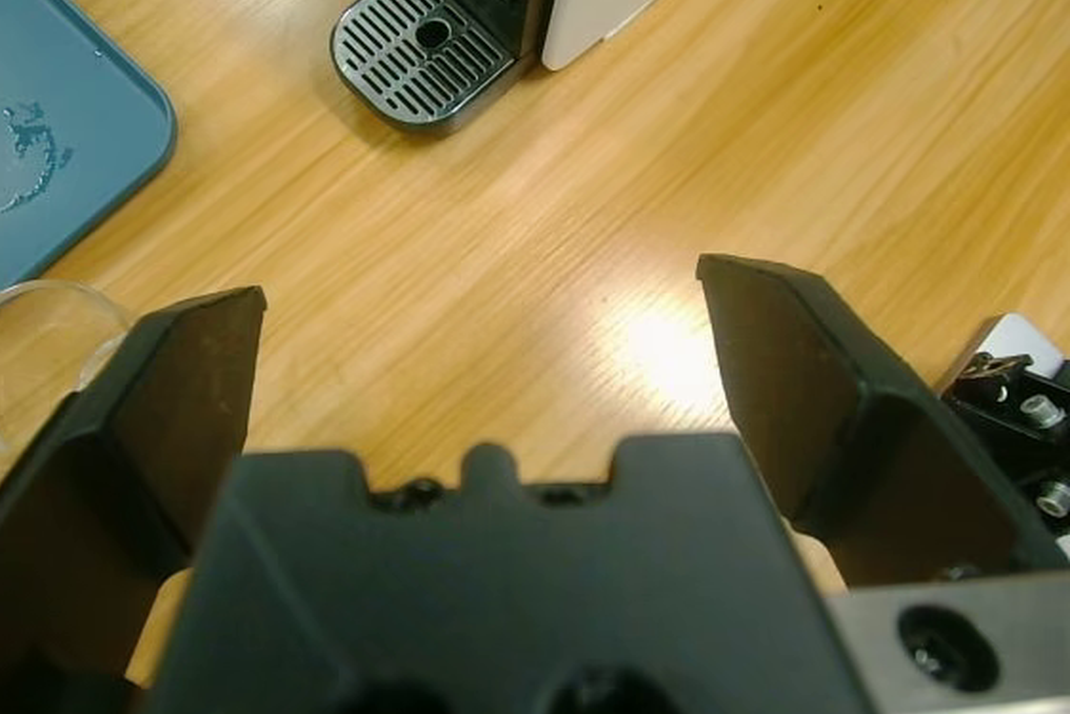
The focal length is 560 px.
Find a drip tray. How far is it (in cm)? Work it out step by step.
Pixel: (412, 54)
Endpoints: (359, 0), (470, 110)
Apparent size = sqrt((470 - 359)**2 + (110 - 0)**2) = 156 px
Actual size ~ 8.6 cm
Depth = focal length * actual size / apparent size = 560 * 8.6 / 156 = 30.9 cm
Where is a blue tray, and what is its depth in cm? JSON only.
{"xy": [6, 126], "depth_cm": 30.5}
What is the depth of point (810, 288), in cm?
9.0
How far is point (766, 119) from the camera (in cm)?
33.2
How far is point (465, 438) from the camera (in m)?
0.289
